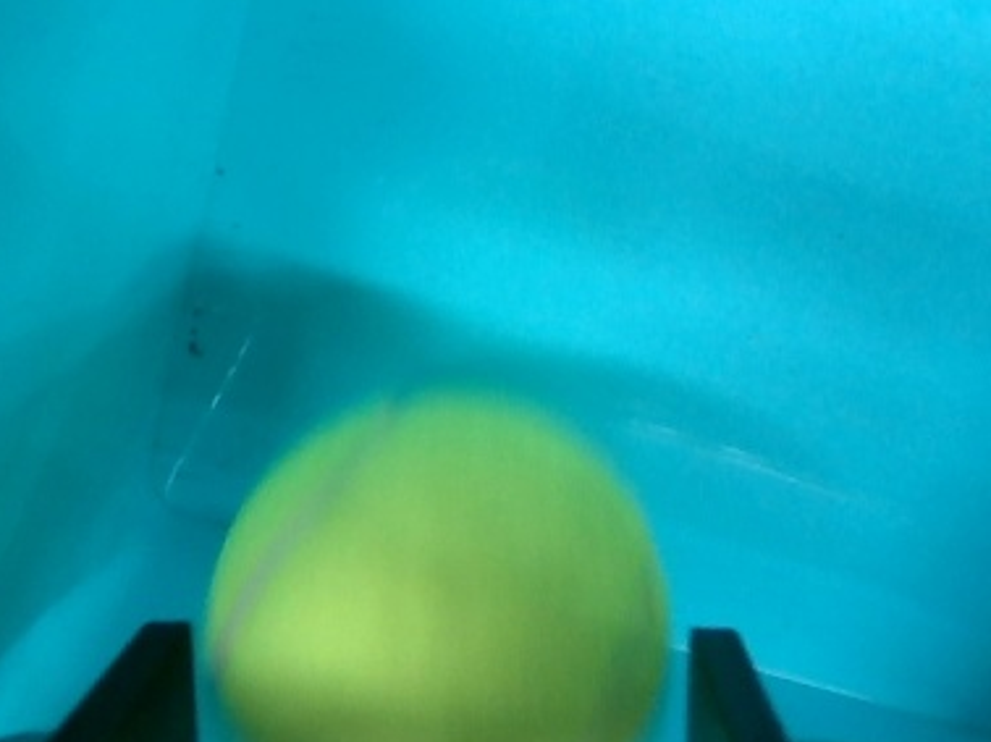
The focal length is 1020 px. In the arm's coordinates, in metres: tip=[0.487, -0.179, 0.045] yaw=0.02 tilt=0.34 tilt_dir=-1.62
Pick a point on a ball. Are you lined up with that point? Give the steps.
Ball: at (436, 635)
Where the gripper would land: (448, 664)
Error right in the picture ≈ 0.002 m
Error up in the picture ≈ 0.029 m
Picture right, in the arm's axes = (cos(yaw), sin(yaw)) = (cos(0.02), sin(0.02)) = (1.000, 0.020)
Picture up, in the arm's axes = (-sin(yaw), cos(yaw)) = (-0.020, 1.000)
Move = error right * picture right + error up * picture up = 0.002 * (1.000, 0.020) + 0.029 * (-0.020, 1.000) = (0.001, 0.029) m
Target = tip + move = (0.487, -0.179) + (0.001, 0.029) = (0.488, -0.150) m
Length of the move = sqrt(0.001^2 + 0.029^2) = 0.029 m
Lined up (within 0.02 m)? 0.029 >= 0.02, so no
